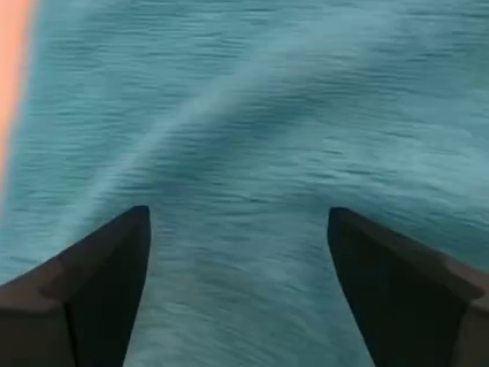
### Next target the teal towel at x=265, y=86: what gripper-frame move gets the fingertips there?
A. right: 0.007 m; up: 0.035 m; forward: 0.031 m
B. right: 0.007 m; down: 0.035 m; forward: 0.031 m
A.

